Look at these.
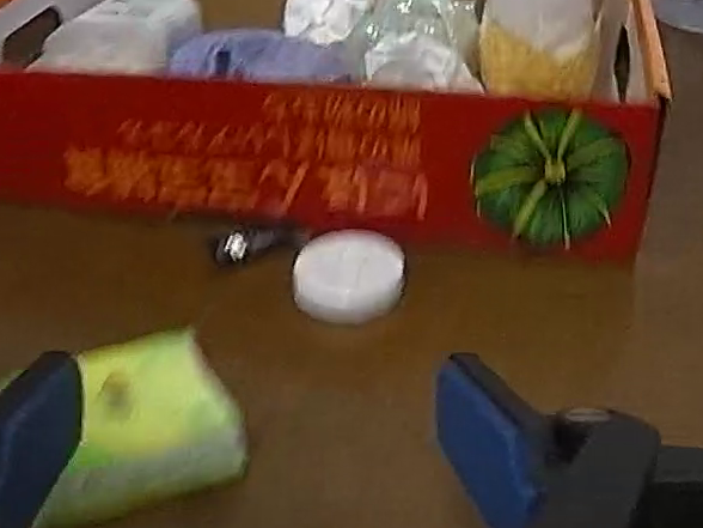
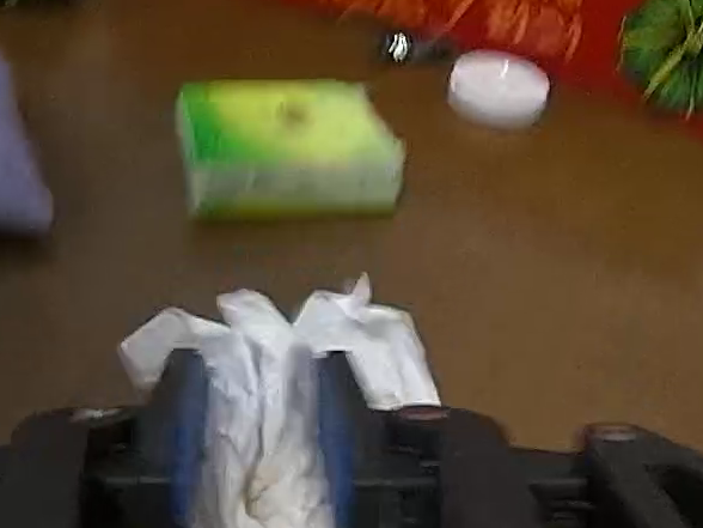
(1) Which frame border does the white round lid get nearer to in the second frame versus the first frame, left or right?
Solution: right
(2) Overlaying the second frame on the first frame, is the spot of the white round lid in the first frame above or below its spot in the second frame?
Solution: below
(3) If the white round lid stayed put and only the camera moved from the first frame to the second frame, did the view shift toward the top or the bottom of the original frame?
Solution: the bottom
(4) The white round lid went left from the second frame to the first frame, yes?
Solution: yes
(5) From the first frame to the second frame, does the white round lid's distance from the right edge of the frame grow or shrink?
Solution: shrink
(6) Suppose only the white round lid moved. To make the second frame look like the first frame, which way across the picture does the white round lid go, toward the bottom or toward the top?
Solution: toward the bottom
